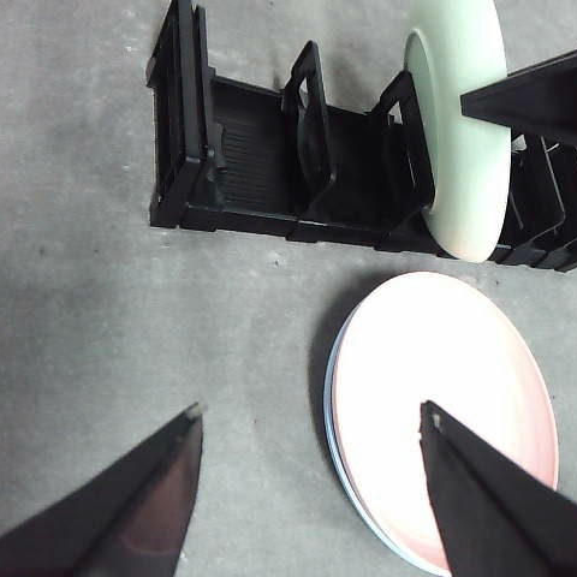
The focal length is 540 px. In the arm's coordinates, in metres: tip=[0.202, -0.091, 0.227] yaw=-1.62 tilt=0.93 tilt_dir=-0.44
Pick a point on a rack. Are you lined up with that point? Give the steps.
Rack: pixel (244, 168)
Where the gripper would land if lowered straight down: (134, 509)
Gap right in the picture ≈ 0.040 m
Gap up in the picture ≈ 0.226 m
Picture right, in the arm's axes = (cos(yaw), sin(yaw)) = (cos(-1.62), sin(-1.62)) = (-0.049, -0.999)
Picture up, in the arm's axes = (-sin(yaw), cos(yaw)) = (0.999, -0.049)
Move = gap right × picture right + gap up × picture up = 0.040 × (-0.049, -0.999) + 0.226 × (0.999, -0.049) = (0.224, -0.051) m
Target = tip + move = (0.202, -0.091) + (0.224, -0.051) = (0.426, -0.142) m
Length of the move = √(0.224² + (-0.051)²) = 0.230 m
Lined up (within 0.02 m)? 0.230 ≥ 0.02, so no
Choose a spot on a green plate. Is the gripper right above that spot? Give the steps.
Green plate: pixel (457, 131)
Where the gripper would land if lowered straight down: (134, 509)
Gap right in the picture ≈ 0.122 m
Gap up in the picture ≈ 0.190 m
Picture right, in the arm's axes = (cos(yaw), sin(yaw)) = (cos(-1.62), sin(-1.62)) = (-0.049, -0.999)
Picture up, in the arm's axes = (-sin(yaw), cos(yaw)) = (0.999, -0.049)
Move = gap right × picture right + gap up × picture up = 0.122 × (-0.049, -0.999) + 0.190 × (0.999, -0.049) = (0.184, -0.131) m
Target = tip + move = (0.202, -0.091) + (0.184, -0.131) = (0.386, -0.222) m
Length of the move = √(0.184² + (-0.131)²) = 0.226 m
Lined up (within 0.02 m)? 0.226 ≥ 0.02, so no
